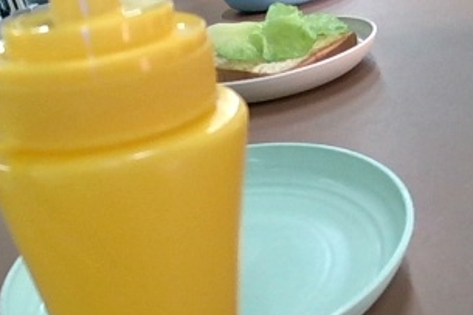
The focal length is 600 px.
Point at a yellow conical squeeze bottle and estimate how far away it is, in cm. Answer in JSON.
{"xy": [115, 182], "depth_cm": 8.5}
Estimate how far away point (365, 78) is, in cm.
50.8
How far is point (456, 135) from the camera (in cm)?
37.8
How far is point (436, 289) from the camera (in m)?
0.256
